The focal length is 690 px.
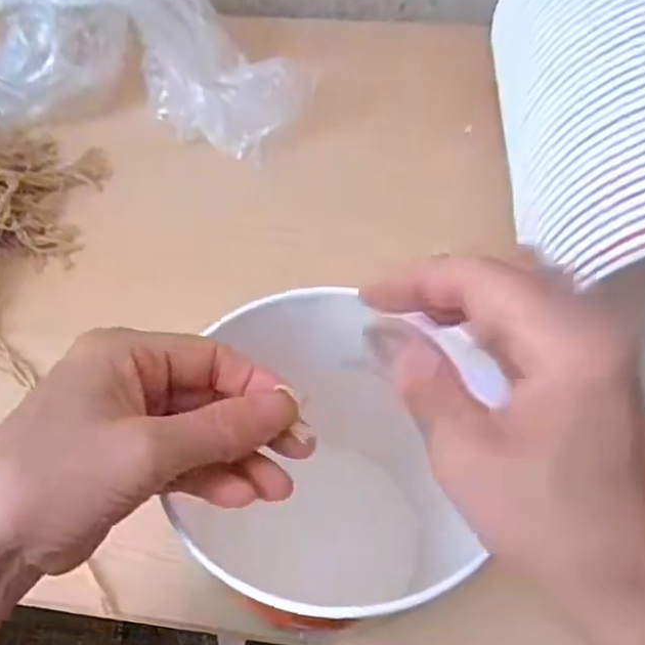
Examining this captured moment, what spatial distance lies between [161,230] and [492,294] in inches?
14.95

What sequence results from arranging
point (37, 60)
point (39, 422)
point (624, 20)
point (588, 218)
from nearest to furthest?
point (39, 422), point (588, 218), point (624, 20), point (37, 60)

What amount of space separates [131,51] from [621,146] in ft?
1.268

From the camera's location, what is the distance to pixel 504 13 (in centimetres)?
61.0

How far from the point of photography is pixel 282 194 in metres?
0.607

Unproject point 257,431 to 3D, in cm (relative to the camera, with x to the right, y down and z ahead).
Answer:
(-2.5, 4.1, 25.8)

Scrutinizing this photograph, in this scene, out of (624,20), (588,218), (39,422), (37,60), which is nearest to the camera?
(39,422)

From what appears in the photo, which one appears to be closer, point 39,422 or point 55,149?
point 39,422

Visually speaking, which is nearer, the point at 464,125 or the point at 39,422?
the point at 39,422

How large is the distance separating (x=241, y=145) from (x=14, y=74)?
200mm

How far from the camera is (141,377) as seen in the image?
253 millimetres

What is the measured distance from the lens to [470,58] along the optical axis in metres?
0.645

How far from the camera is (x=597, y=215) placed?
1.549 feet

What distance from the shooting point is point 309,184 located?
0.613 m

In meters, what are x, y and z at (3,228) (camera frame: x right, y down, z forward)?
(-0.248, -0.074, 0.521)

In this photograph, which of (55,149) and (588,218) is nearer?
(588,218)

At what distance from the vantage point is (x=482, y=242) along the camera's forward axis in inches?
24.47

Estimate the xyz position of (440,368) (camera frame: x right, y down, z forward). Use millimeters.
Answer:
(40, 17, 255)

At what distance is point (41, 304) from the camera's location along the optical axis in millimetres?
508

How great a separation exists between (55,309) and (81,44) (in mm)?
230

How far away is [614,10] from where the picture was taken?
53.4 cm

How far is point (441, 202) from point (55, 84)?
337mm

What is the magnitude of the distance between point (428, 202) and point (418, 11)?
240mm
